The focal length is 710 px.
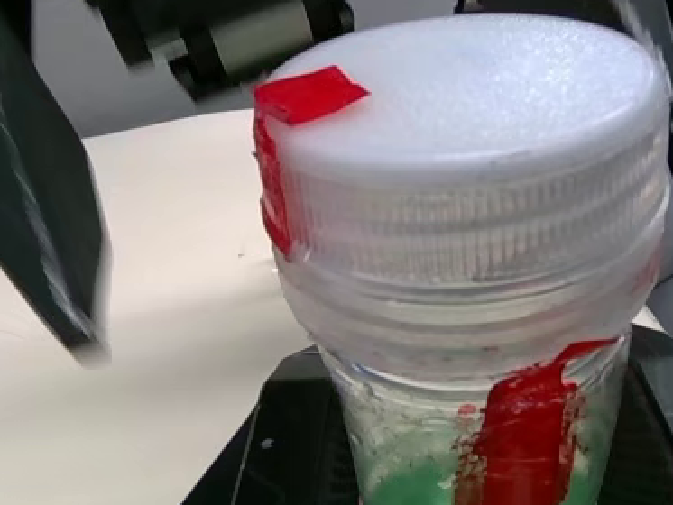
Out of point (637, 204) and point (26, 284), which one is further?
point (26, 284)

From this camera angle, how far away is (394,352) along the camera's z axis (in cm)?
6.0

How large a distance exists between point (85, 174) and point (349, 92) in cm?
6.7

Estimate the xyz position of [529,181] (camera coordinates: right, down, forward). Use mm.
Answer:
(14, -5, 52)

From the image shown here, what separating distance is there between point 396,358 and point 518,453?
0.59 inches

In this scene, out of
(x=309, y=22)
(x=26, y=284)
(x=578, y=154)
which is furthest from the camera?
(x=309, y=22)

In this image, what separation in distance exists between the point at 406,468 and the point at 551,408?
0.052 ft

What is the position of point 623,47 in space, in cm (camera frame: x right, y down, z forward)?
(2.7, -1.9, 6.5)

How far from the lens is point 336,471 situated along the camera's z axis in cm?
6.6

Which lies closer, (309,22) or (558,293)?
(558,293)

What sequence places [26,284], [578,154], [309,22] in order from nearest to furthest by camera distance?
[578,154], [26,284], [309,22]

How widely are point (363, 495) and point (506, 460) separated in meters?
0.018

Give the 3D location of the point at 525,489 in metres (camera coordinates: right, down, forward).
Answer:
(0.018, 0.023, 0.066)

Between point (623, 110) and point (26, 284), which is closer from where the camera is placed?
point (623, 110)

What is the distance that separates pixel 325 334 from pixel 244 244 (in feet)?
1.251

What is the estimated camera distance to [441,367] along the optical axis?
6.0 cm

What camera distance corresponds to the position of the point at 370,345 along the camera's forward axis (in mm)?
61

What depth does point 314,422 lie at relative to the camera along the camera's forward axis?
0.221 feet

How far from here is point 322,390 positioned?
7.1 cm

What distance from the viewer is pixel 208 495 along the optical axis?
64 millimetres

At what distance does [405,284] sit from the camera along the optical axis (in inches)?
2.21

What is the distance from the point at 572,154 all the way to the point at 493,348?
1.7cm

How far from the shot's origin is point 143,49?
0.128 metres
